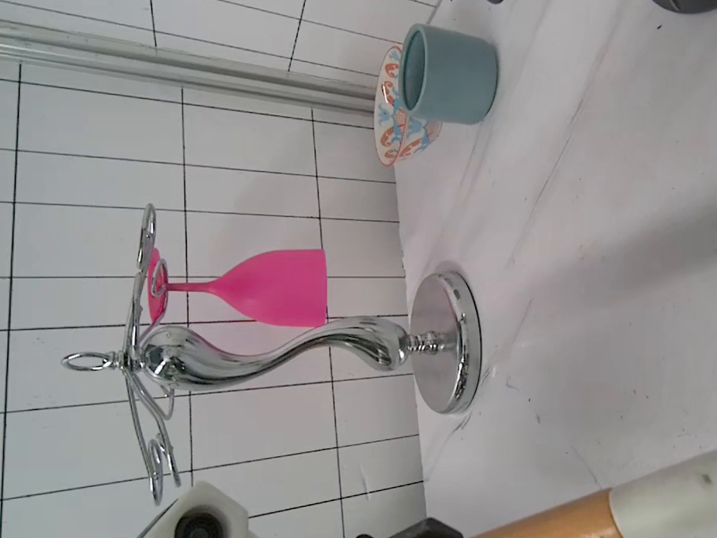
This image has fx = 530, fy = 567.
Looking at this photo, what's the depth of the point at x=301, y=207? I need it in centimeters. 78.8 cm
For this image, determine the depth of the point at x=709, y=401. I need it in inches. 10.0 in
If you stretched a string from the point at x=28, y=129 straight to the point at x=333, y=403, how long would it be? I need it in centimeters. 46.1 cm
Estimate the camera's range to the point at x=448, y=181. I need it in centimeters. 59.5 cm
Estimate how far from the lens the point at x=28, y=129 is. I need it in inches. 28.8 in
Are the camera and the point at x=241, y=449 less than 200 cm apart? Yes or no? yes
